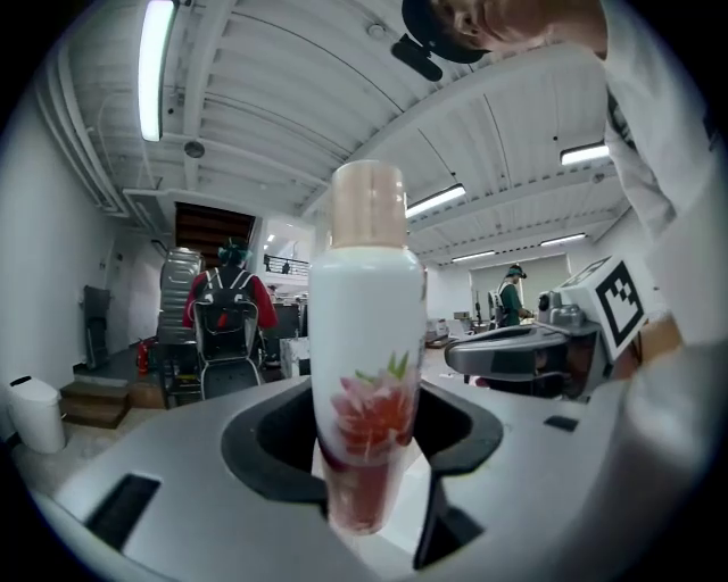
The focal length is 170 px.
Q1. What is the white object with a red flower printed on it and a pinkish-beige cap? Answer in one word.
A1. Bottle

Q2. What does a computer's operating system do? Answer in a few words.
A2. Manages hardware and runs programs

Q3. Find the real distance, not the image one, between the white bottle at <367, 374> and the spot at <239, 169>. Report lengths in feet. Just the number.
A3. 9.2

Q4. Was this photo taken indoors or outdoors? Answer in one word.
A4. Indoors

Q5. How distant is the spot at <484, 292> from the spot at <238, 214> (feet)? Just the number.
A5. 24.7

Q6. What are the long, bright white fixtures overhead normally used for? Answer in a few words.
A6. Lighting the room

Q7. Please determine whether the white bottle at <367, 374> is closer to the camera than the spot at <493, 348>.
A7. Yes.

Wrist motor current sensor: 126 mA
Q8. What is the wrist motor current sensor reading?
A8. The wrist motor current sensor reads 126 mA.

